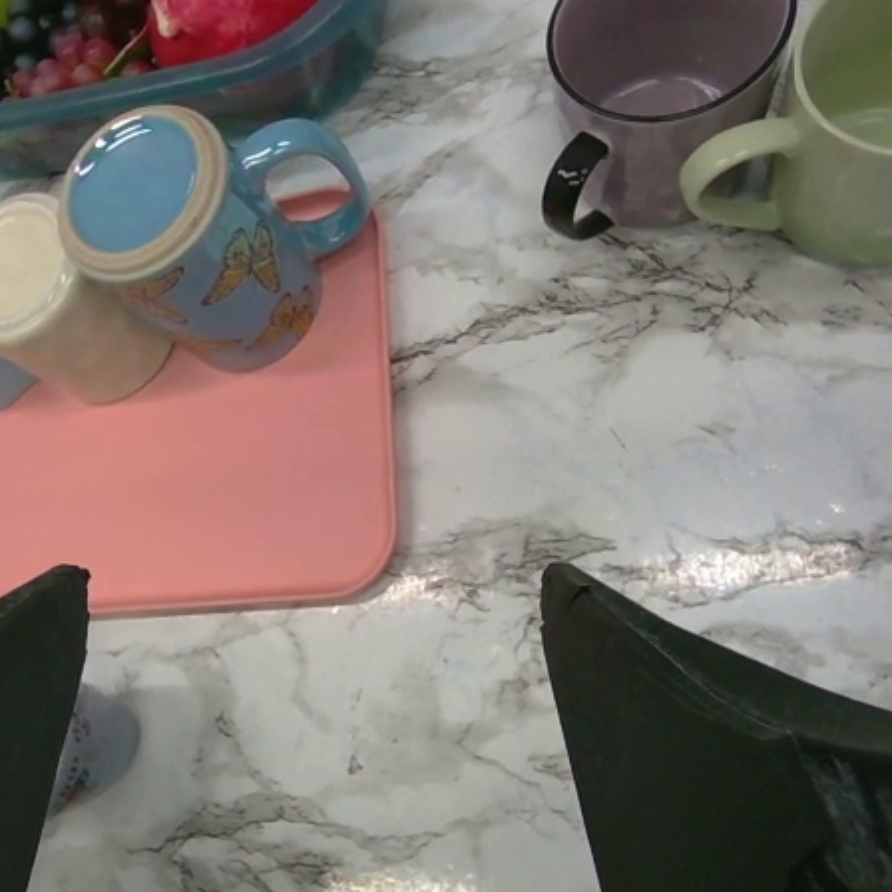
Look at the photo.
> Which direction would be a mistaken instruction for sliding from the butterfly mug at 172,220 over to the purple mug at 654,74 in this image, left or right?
left
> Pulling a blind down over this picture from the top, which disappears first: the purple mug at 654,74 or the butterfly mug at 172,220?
the purple mug
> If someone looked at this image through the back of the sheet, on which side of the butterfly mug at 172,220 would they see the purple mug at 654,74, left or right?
left
